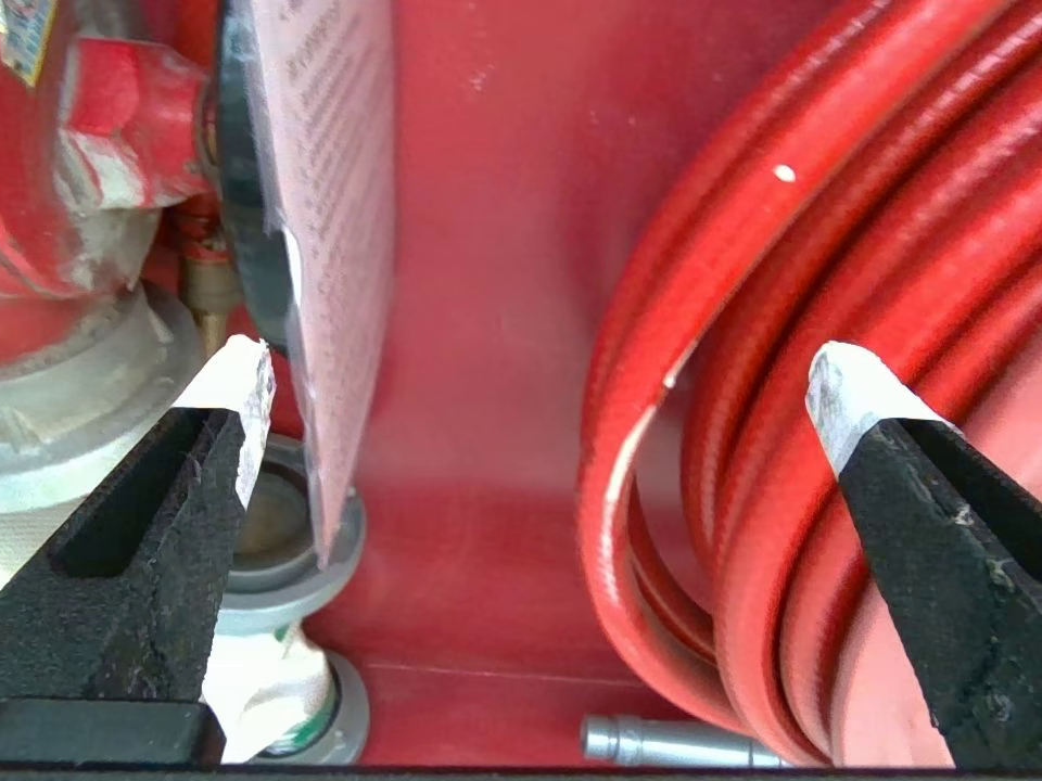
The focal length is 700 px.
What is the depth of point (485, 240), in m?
0.291
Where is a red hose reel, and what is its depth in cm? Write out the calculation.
Position in the image: (937, 166)
Edge pixels: (669, 195), (985, 388)
Apparent span = sqrt((985 - 669)^2 + (388 - 195)^2) = 370 px
Real span: about 9.7 cm
Distance = focal length * real span / apparent span = 700 * 9.7 / 370 = 18.4 cm
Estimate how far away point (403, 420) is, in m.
0.363
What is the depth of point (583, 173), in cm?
27.0
